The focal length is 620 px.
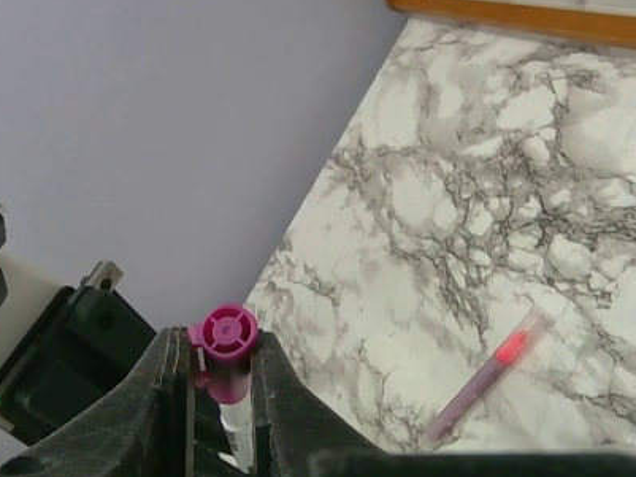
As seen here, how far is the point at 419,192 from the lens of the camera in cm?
58.6

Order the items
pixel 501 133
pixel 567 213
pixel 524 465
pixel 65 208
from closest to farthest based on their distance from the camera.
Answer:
pixel 524 465 < pixel 567 213 < pixel 501 133 < pixel 65 208

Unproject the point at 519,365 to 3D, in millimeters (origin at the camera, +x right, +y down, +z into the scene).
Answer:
(131, 83, 420)

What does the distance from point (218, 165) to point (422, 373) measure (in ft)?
1.287

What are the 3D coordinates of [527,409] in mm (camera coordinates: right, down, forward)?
(130, 108, 401)

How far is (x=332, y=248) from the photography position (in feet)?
2.194

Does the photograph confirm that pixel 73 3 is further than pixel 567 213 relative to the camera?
Yes

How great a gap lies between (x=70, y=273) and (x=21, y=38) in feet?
0.905

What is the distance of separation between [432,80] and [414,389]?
0.323 metres

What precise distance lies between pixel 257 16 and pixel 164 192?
0.233 m

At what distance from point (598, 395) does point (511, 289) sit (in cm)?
10.3

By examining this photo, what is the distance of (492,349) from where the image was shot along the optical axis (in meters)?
0.443

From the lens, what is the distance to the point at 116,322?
23.9 cm

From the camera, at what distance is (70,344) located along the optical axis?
0.771ft

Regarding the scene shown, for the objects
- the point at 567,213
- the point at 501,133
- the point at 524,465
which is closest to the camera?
the point at 524,465

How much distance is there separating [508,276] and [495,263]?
18 millimetres

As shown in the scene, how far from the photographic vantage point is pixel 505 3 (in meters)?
0.569

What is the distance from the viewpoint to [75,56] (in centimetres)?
66.0

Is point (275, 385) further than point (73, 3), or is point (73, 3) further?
point (73, 3)

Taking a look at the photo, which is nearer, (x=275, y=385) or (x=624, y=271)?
(x=275, y=385)

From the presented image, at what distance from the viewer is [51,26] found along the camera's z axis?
641 millimetres

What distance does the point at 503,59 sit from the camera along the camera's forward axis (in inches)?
22.33

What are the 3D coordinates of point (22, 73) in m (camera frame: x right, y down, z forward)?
(-0.318, -0.179, 0.645)
